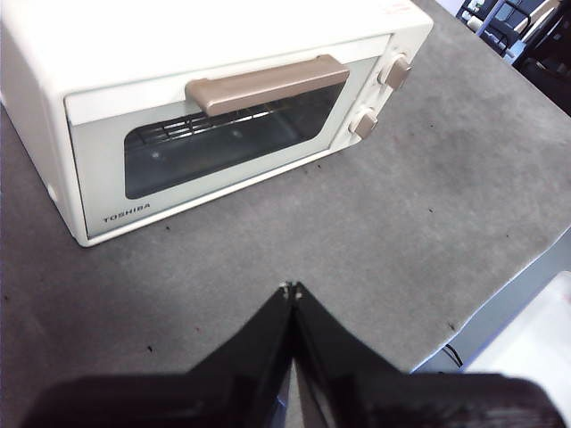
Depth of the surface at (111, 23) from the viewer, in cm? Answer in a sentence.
The camera sees the surface at (111, 23) at a depth of 25.7 centimeters.
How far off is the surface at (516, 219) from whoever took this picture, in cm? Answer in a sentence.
The distance from the camera to the surface at (516, 219) is 59.5 centimeters.
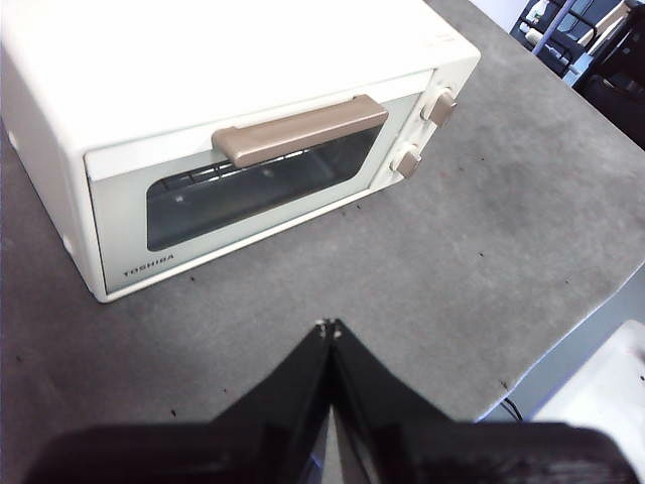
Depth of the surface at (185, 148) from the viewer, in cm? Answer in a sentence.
The camera sees the surface at (185, 148) at a depth of 28.1 centimeters.
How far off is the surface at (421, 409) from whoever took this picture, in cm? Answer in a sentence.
The distance from the camera to the surface at (421, 409) is 8.2 centimeters.
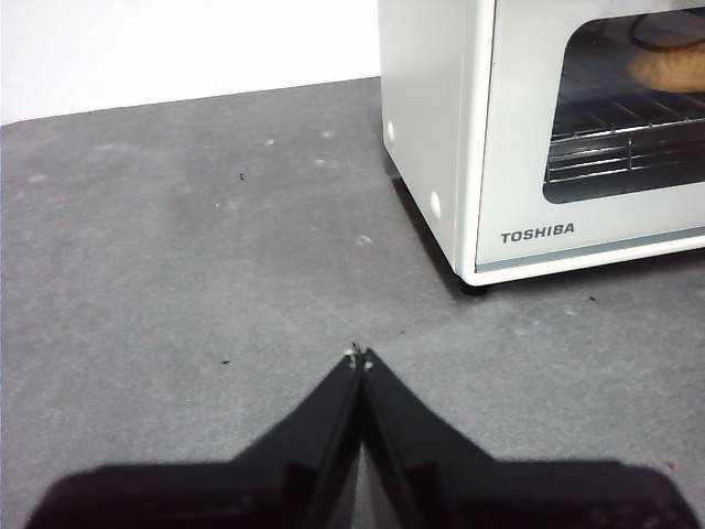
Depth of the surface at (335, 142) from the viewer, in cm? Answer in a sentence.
The camera sees the surface at (335, 142) at a depth of 52.6 centimeters.
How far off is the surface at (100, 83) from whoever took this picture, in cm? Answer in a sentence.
The distance from the camera to the surface at (100, 83) is 65.2 centimeters.
